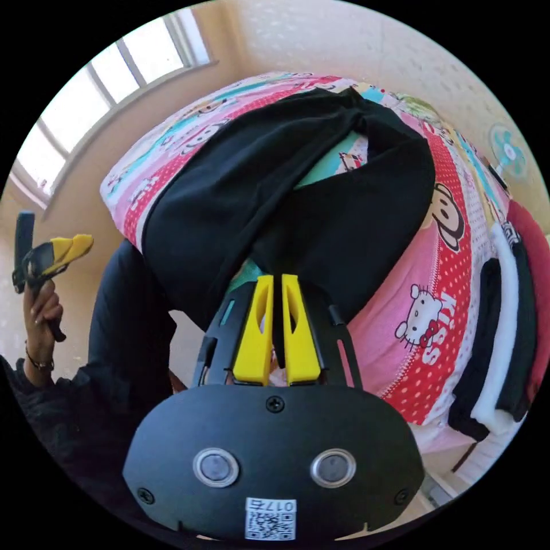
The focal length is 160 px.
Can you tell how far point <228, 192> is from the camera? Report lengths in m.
roughly 0.226 metres
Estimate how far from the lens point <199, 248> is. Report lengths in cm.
roughly 21.8 centimetres
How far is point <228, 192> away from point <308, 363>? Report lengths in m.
roughly 0.254 metres
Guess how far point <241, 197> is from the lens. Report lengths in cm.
roughly 22.3 centimetres
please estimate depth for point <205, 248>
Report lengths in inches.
roughly 8.5 inches
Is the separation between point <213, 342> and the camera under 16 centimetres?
yes
